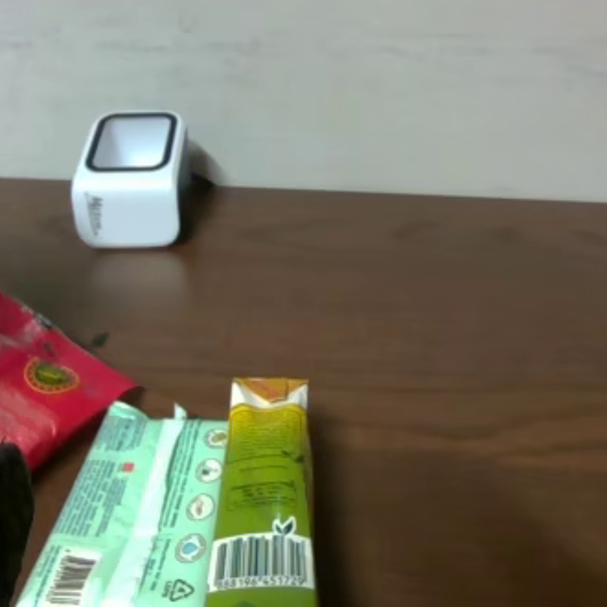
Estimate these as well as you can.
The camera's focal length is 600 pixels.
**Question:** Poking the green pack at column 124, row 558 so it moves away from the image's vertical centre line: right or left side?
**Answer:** Right.

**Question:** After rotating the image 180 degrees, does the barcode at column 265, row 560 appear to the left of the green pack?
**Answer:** Yes.

